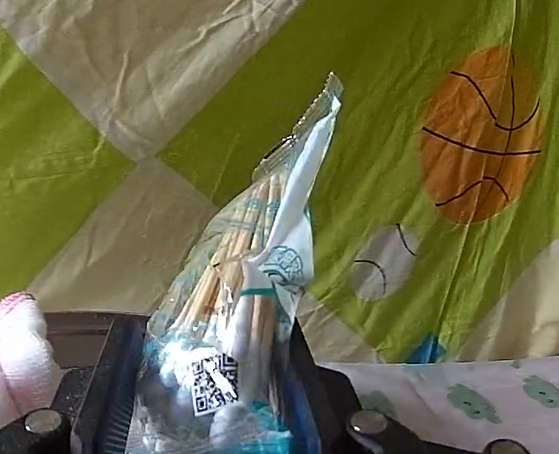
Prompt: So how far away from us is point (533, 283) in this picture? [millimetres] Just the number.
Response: 447

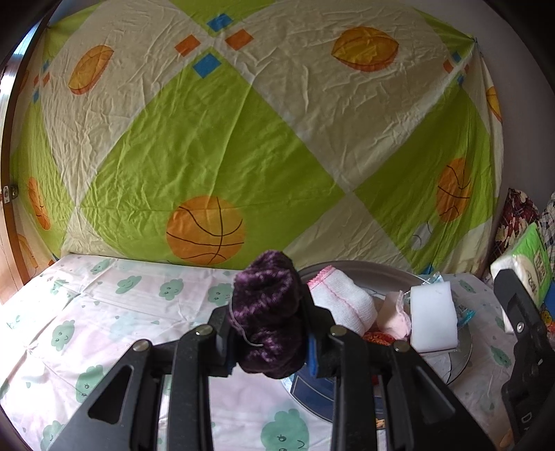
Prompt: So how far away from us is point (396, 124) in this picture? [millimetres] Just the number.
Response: 299

